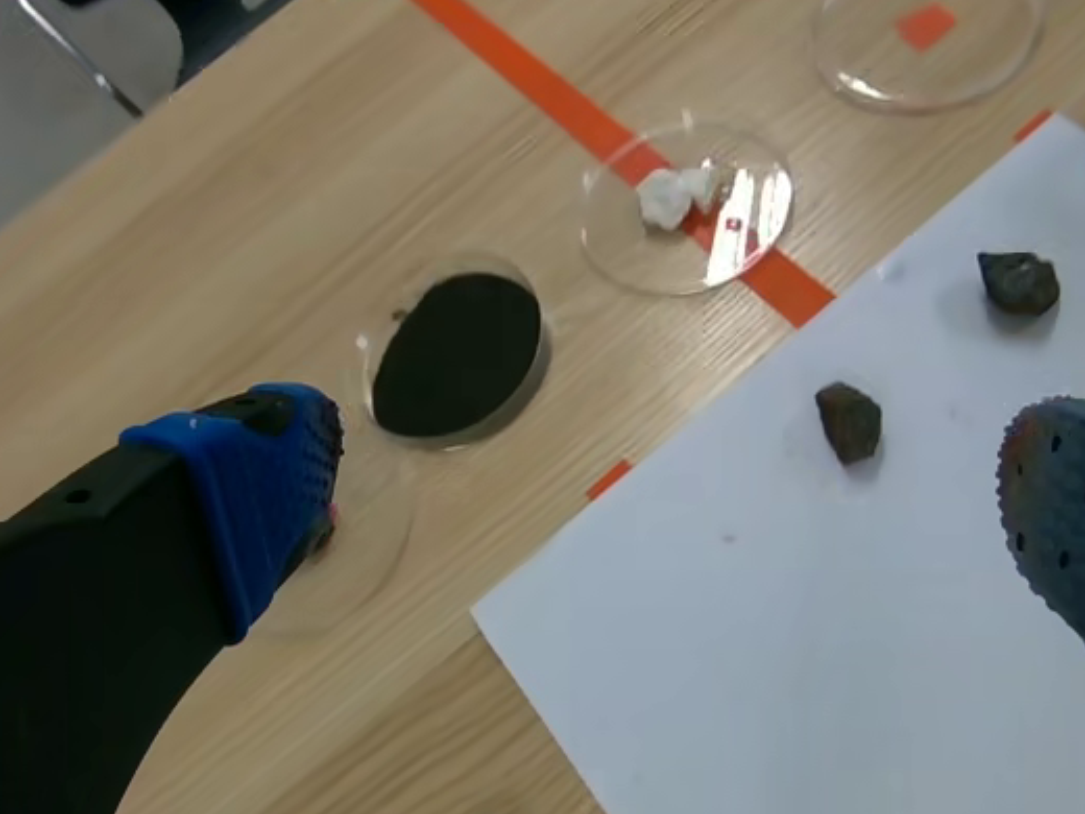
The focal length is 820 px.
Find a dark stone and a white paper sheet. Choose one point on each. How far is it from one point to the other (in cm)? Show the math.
Dark stone: pixel (850, 414), depth ≈ 27.3 cm
White paper sheet: pixel (793, 662), depth ≈ 26.5 cm
Offset across the image ≈ 8.3 cm
Depth offset = 27.3 - 26.5 = 0.8 cm
Total distance = √(offset across the image² + depth offset²) = √(8.3² + 0.8²) = 8.3 cm
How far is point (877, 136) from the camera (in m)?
0.339
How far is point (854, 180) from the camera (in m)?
0.334
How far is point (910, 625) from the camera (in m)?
0.259
